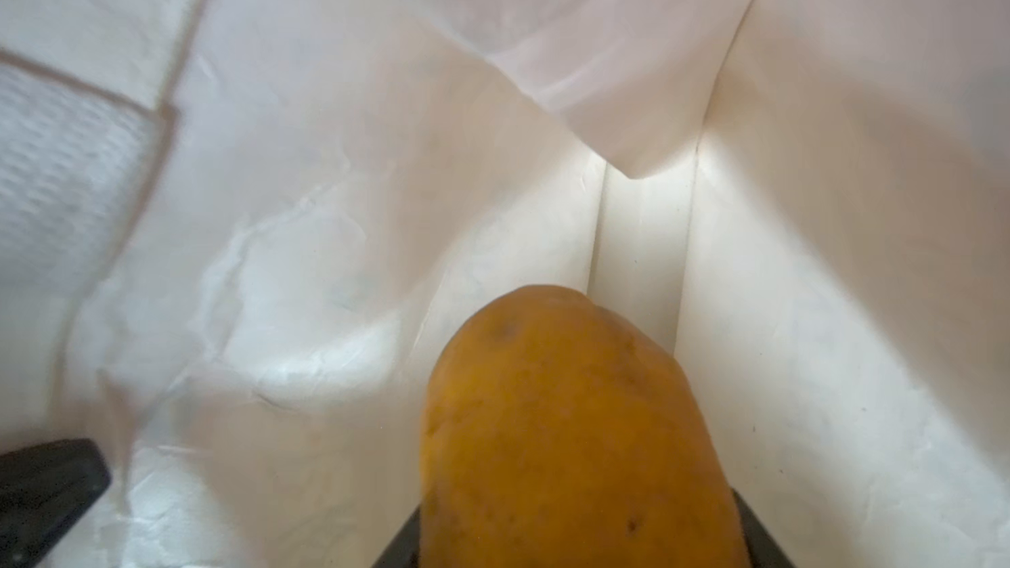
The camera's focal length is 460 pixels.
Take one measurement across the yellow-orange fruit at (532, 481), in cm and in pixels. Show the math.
Real size ~ 5.1 cm
Edges: (420, 481), (726, 481)
Apparent size = 726 - 420 = 306 px
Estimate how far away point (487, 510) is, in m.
0.068
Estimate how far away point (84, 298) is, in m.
0.089
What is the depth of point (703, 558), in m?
0.067
